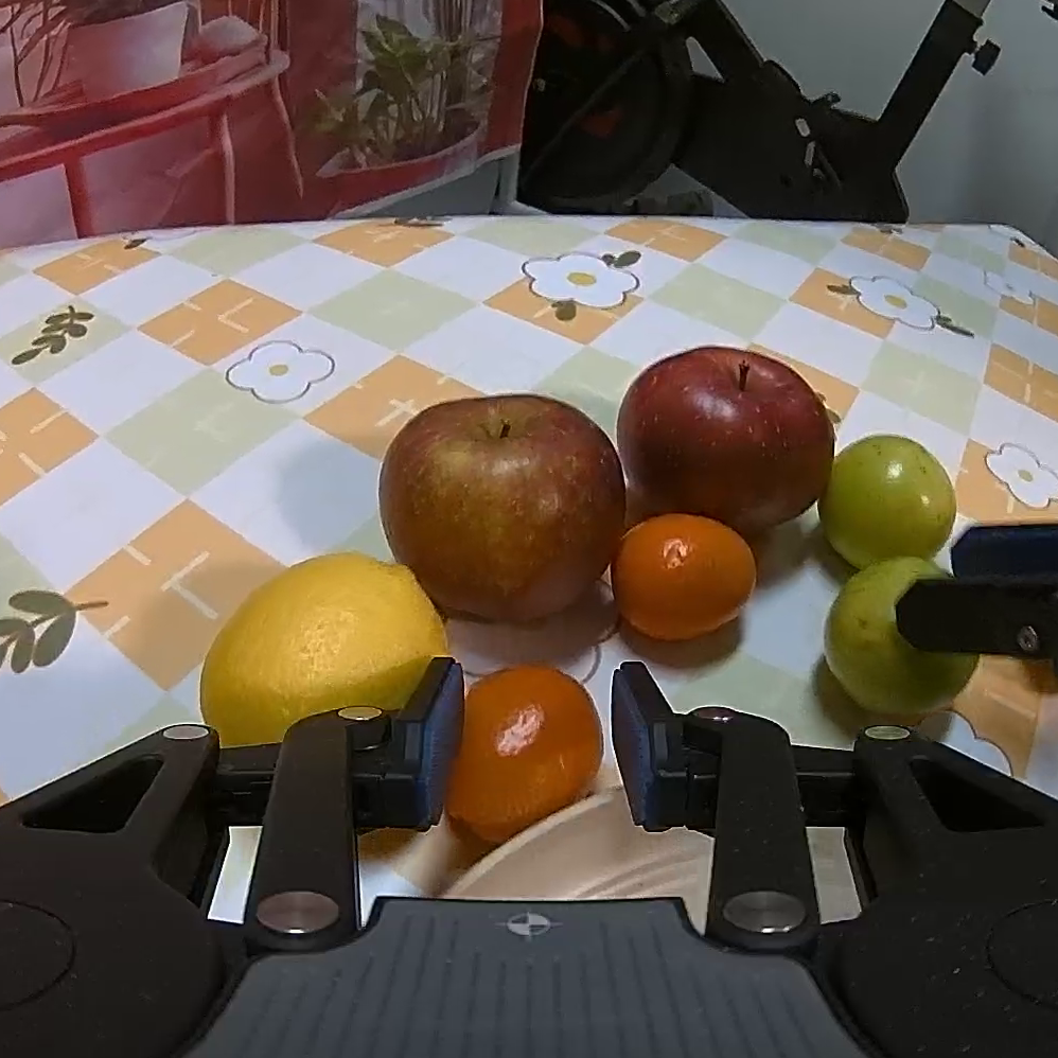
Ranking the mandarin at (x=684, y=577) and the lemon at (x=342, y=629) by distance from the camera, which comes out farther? the mandarin
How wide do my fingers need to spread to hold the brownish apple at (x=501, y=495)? 0.065 meters
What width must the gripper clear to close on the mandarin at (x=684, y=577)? 0.041 meters
